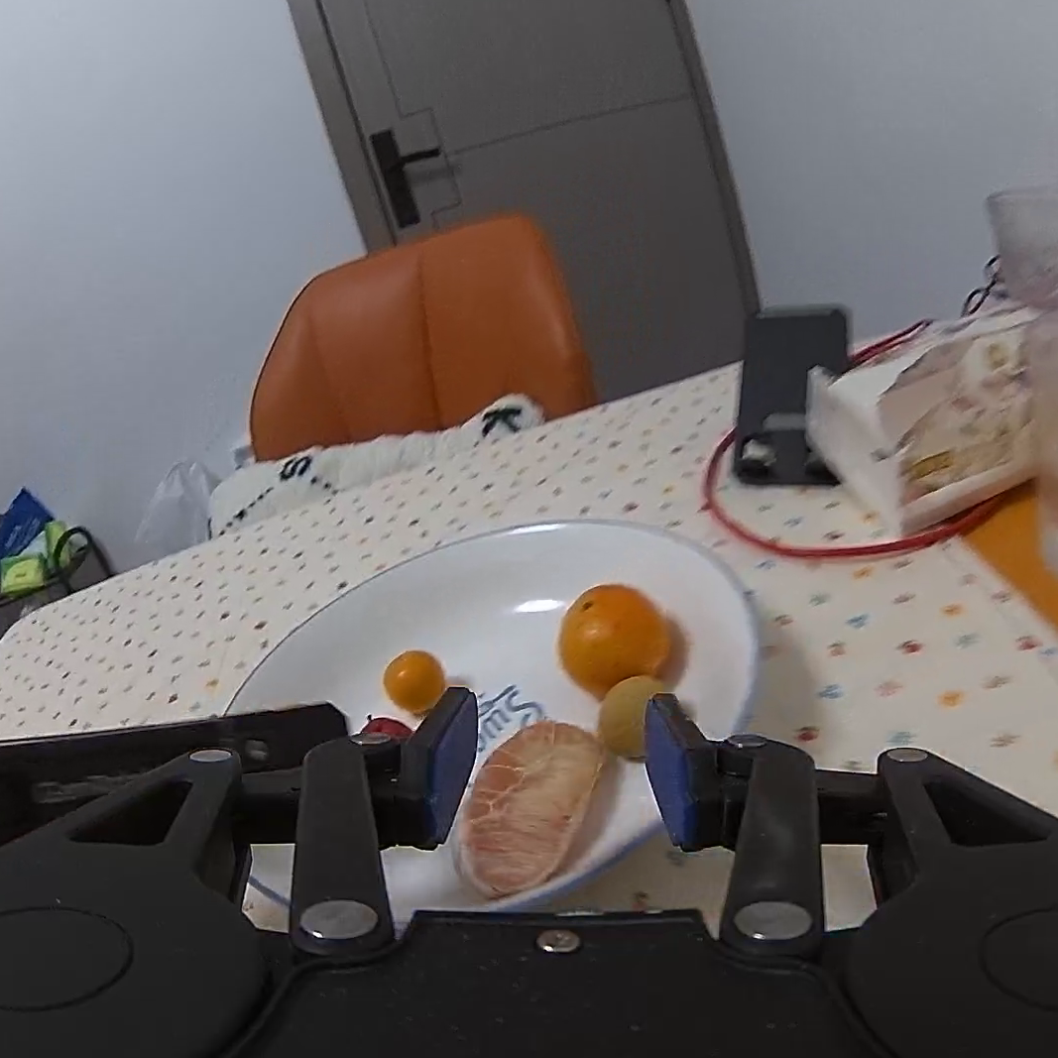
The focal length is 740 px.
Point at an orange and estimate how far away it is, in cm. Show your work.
Pixel: (616, 638)
Edges: (560, 658), (661, 614)
Size in the image = √((661 - 560)² + (658 - 614)²) = 110 px
Actual size ≈ 3.9 cm
Distance from the camera = focal length · actual size / size in the image = 740 · 3.9 / 110 = 26.2 cm
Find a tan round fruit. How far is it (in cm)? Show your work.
Pixel: (622, 723)
Edges: (613, 752), (643, 676)
Size in the image = √((643 - 613)² + (752 - 676)²) = 82 px
Actual size ≈ 2.7 cm
Distance from the camera = focal length · actual size / size in the image = 740 · 2.7 / 82 = 24.4 cm
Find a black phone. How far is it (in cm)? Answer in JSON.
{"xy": [786, 342], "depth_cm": 40.3}
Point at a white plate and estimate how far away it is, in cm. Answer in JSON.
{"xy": [484, 602], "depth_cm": 32.7}
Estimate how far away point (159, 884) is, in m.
0.06
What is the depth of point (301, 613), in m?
0.41
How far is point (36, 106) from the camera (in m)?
1.26
